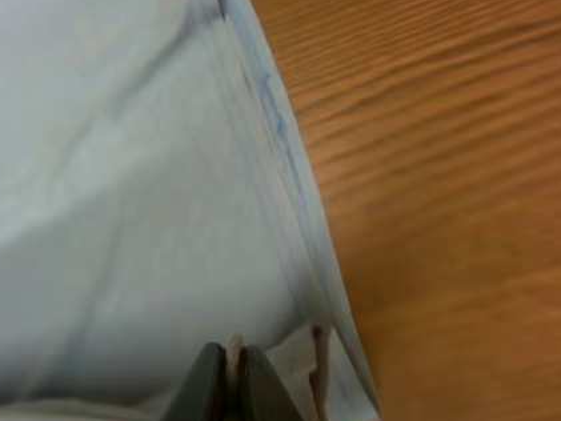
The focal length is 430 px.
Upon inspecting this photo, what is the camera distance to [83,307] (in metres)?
0.237

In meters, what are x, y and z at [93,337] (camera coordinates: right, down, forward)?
(-0.106, 0.073, 0.235)

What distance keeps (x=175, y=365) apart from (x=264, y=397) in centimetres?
18.3

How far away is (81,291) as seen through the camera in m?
0.238

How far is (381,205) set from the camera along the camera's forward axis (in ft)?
0.772

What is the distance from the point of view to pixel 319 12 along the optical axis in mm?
245

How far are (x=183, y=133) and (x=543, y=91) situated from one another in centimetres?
19.0

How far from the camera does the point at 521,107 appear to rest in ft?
0.776

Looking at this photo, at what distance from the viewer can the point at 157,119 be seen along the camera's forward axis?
0.243 meters

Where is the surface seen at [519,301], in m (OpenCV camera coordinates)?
(0.118, 0.045, 0.229)

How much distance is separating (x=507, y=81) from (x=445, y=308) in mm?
122

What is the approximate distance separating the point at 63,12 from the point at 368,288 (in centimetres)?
24.3

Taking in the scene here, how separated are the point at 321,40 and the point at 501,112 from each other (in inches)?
3.98

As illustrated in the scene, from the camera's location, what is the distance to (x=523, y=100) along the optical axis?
0.237 m

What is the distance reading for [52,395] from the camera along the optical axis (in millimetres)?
234

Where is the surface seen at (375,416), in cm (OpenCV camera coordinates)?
(4.8, 10.5, 22.7)

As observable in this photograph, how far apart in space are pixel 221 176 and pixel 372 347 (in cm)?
12.0

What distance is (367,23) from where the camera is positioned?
24.3cm
